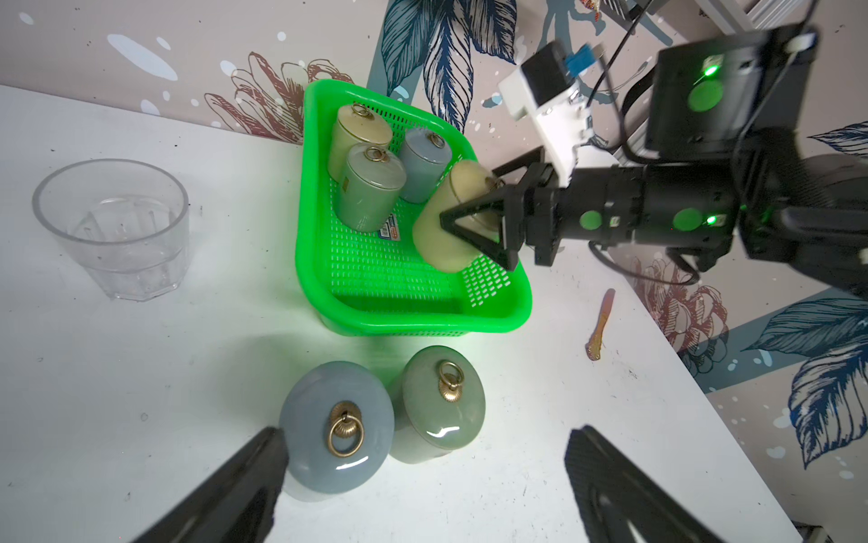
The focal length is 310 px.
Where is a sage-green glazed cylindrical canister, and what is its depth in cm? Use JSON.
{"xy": [375, 176], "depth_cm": 37.2}
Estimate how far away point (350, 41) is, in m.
0.44
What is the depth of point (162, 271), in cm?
25.9
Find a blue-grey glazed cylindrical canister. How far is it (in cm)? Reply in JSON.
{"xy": [336, 413], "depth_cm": 20.4}
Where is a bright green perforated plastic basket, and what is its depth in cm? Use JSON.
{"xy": [375, 291], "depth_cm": 38.7}
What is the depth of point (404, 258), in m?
0.44
